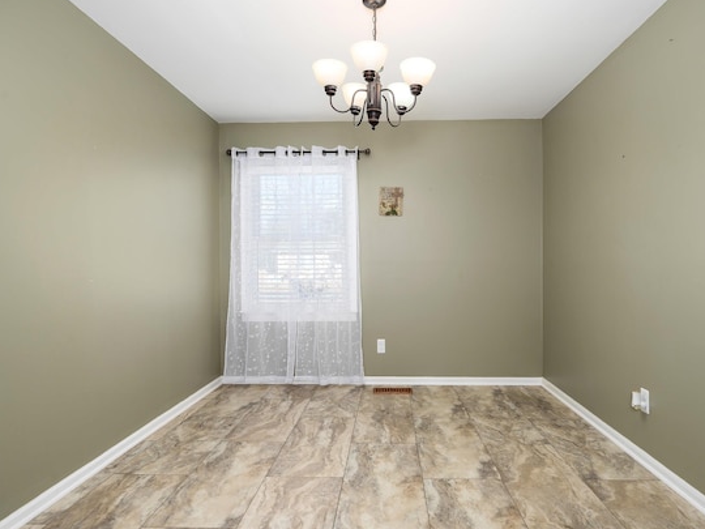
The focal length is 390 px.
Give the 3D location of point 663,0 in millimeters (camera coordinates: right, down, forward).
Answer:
(1614, -1364, 1914)

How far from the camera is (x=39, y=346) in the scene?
193cm

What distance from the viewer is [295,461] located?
2301mm

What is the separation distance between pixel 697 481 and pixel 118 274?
3.27 m

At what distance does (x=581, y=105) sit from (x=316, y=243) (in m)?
2.46

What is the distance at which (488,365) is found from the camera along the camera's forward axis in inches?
144

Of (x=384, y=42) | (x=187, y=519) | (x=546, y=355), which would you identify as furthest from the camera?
(x=546, y=355)

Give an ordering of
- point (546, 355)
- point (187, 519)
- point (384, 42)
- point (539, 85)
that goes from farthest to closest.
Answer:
point (546, 355) → point (539, 85) → point (384, 42) → point (187, 519)

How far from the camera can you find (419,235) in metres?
3.71

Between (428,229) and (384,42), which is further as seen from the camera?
(428,229)

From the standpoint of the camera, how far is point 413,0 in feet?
6.51

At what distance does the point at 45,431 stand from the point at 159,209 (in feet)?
5.03

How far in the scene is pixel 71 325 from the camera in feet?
6.89

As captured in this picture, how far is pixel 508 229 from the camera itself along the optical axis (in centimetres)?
364

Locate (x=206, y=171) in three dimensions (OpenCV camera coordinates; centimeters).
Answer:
(-133, -86, 367)

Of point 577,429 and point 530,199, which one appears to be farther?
point 530,199

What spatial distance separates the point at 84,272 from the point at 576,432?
126 inches

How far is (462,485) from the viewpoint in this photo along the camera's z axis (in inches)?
78.3

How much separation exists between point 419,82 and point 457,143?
1.98 metres

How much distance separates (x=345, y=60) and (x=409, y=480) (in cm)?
260

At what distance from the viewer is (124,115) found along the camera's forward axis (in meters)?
2.53

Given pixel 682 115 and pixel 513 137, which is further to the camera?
pixel 513 137

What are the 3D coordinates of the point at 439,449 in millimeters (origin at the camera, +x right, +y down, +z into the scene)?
(546, 1153, 2383)
